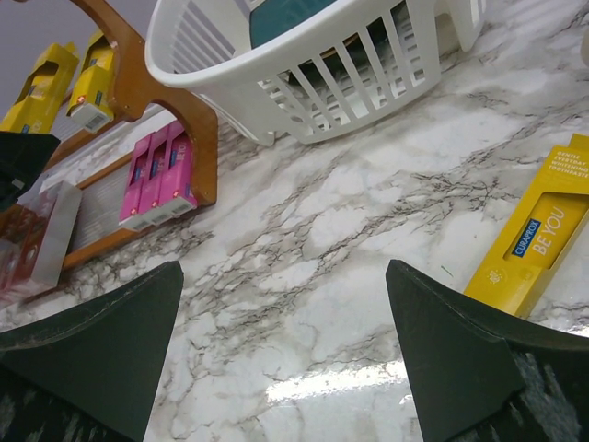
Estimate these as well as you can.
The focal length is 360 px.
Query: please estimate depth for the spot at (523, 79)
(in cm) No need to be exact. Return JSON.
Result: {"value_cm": 35}
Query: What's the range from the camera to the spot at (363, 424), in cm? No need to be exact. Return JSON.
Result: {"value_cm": 29}
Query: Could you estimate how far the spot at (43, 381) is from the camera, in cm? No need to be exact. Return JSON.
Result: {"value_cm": 7}
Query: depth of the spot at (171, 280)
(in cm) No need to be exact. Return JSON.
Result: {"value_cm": 14}
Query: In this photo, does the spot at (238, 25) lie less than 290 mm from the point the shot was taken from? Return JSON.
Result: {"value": false}
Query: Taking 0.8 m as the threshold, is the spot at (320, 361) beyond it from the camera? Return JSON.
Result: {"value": false}
